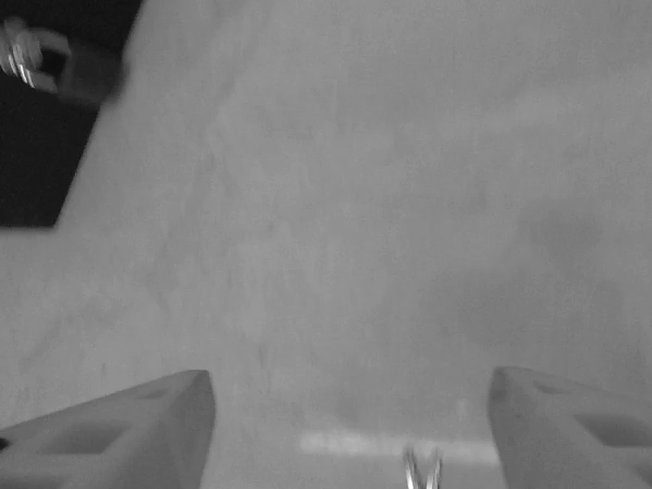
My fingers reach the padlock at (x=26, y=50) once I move 163 mm left, 59 mm up and 164 mm forward.
